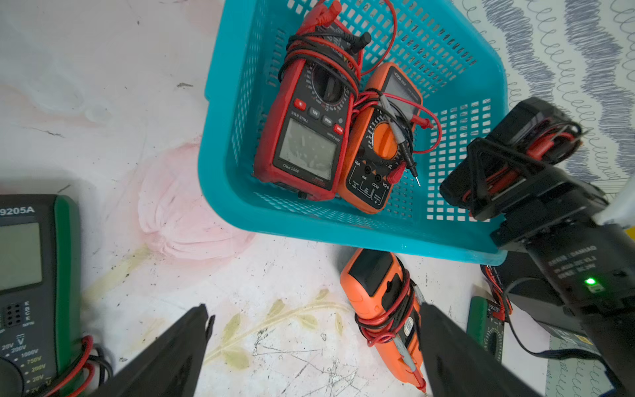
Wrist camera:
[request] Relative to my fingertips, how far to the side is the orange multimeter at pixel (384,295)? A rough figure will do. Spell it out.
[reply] eight centimetres to the right
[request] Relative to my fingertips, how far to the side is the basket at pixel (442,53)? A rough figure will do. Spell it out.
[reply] seventeen centimetres to the right
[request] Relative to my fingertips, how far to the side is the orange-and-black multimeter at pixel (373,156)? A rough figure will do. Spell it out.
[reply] seven centimetres to the right
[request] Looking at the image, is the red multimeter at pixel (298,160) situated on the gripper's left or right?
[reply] left
